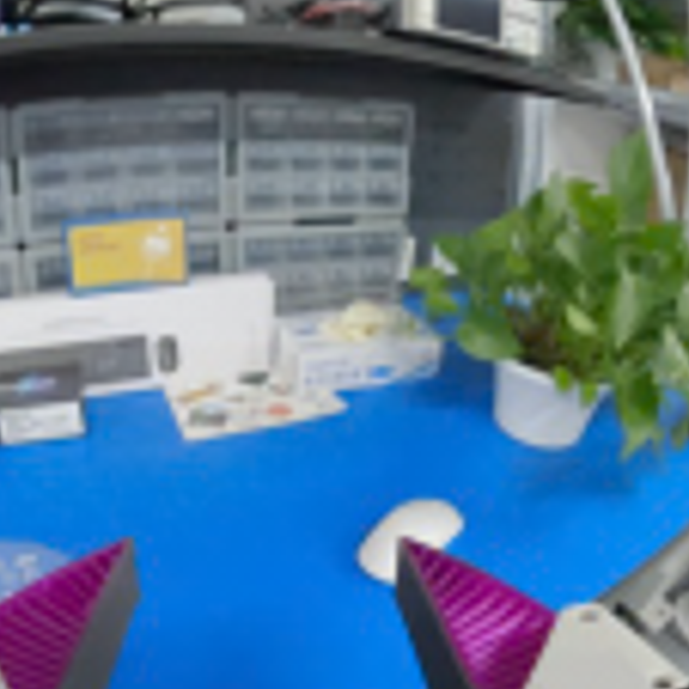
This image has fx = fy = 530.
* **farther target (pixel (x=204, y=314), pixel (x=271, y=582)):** pixel (x=204, y=314)
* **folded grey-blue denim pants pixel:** can't see any folded grey-blue denim pants
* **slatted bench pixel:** no slatted bench visible
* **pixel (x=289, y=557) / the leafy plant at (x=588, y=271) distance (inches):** 15.4
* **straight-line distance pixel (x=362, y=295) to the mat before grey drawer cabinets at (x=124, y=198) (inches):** 15.6
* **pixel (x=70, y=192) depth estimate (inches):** 23.3
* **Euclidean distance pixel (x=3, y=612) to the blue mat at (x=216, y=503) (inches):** 16.4
